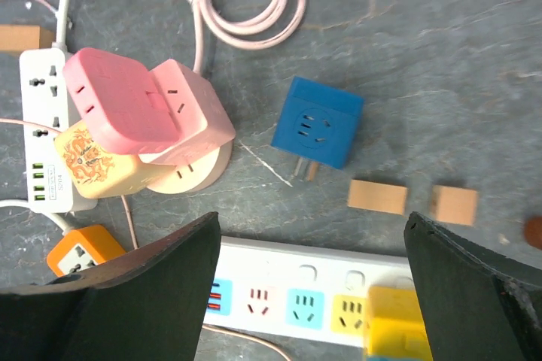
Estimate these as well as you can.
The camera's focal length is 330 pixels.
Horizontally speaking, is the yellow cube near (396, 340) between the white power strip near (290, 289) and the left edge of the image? no
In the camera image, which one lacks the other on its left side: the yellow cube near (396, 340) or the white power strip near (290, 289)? the white power strip
